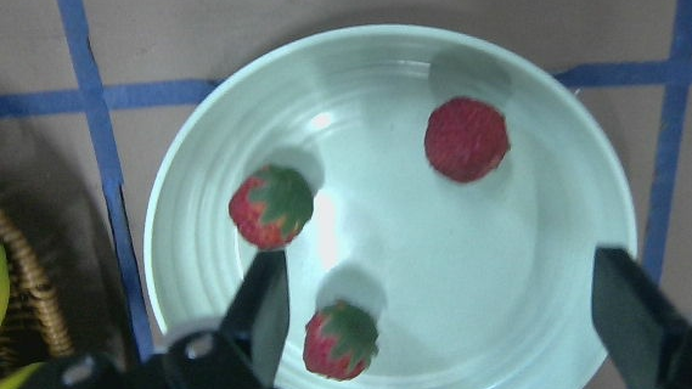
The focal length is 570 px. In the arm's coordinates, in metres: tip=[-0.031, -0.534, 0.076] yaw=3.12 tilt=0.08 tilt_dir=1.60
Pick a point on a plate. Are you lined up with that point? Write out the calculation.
Plate: pixel (471, 274)
Where the gripper would land: (430, 168)
Gap right in the image ~ 0.017 m
Gap up in the image ~ -0.051 m
Image right, in the arm's axes = (cos(yaw), sin(yaw)) = (cos(3.12), sin(3.12)) = (-1.000, 0.022)
Image up, in the arm's axes = (-sin(yaw), cos(yaw)) = (-0.022, -1.000)
Move = gap right * image right + gap up * image up = 0.017 * (-1.000, 0.022) + (-0.051) * (-0.022, -1.000) = (-0.016, 0.051) m
New position = tip + move = (-0.031, -0.534) + (-0.016, 0.051) = (-0.047, -0.483) m
Length of the move = sqrt((-0.016)**2 + 0.051**2) = 0.053 m
Lined up (within 0.02 m)? 0.053 >= 0.02, so no
